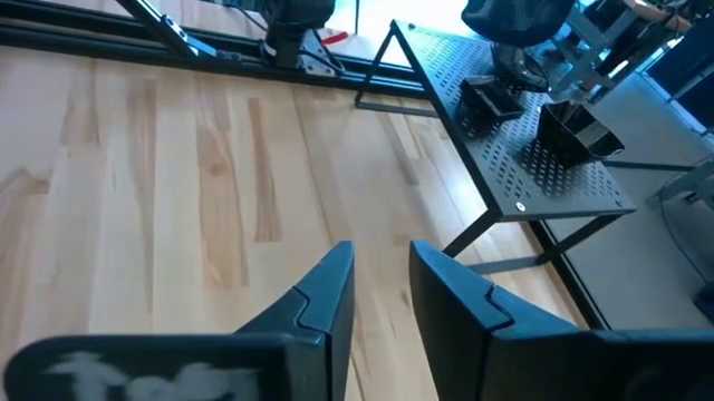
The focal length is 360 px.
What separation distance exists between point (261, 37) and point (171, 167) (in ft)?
1.03

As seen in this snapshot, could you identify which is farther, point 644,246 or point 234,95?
point 644,246

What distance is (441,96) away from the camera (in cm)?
41.6

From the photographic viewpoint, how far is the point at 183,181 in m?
0.41

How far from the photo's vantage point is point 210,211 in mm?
395

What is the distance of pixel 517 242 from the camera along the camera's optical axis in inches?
21.69

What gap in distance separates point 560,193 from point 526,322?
15.06 inches

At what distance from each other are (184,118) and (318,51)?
0.823 feet

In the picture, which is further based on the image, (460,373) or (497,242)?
(497,242)

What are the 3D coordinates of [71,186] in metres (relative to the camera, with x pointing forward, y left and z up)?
(0.354, 0.280, 0.011)

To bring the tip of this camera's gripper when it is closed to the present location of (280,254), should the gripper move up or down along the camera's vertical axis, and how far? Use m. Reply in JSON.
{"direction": "down", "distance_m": 0.043}

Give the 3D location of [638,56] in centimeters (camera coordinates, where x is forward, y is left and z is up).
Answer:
(299.7, -236.3, 118.4)

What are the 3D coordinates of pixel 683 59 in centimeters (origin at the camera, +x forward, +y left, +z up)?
(390.8, -356.3, 150.5)

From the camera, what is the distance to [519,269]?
518 millimetres

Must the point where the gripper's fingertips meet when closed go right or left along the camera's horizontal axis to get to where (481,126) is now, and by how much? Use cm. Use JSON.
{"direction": "right", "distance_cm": 13.2}

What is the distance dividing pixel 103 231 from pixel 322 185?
9.57 inches

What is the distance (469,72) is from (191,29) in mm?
406

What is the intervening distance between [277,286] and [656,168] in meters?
3.69

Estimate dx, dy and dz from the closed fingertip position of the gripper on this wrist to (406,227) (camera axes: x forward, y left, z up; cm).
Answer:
(37.7, -5.7, -2.1)

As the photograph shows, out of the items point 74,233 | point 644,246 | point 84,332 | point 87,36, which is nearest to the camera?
point 84,332

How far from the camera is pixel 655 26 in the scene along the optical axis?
2.81 metres

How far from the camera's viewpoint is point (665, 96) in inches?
159.73

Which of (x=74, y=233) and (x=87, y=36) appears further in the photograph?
(x=87, y=36)

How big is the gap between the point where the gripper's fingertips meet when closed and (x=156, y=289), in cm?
29.9

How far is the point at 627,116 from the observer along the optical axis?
342.3 cm

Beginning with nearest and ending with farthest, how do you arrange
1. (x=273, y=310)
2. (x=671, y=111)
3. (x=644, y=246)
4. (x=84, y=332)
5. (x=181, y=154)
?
(x=273, y=310) → (x=84, y=332) → (x=181, y=154) → (x=644, y=246) → (x=671, y=111)

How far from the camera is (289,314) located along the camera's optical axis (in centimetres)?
6.3
